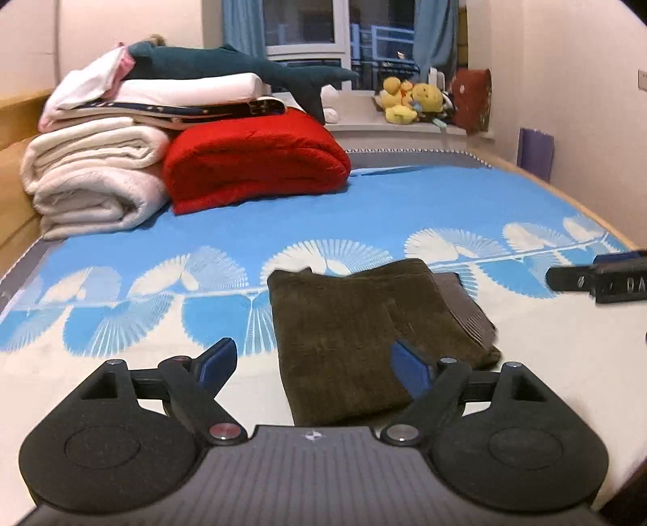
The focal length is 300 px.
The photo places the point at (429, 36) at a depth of 145.9 centimeters.
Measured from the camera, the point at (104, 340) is 44.3 centimeters away.
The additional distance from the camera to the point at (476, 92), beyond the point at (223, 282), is 63.7 centimeters.
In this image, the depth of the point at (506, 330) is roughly 42.7 centimeters.
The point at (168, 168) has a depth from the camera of 76.9 centimeters.
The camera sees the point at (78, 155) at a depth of 70.6 centimeters.
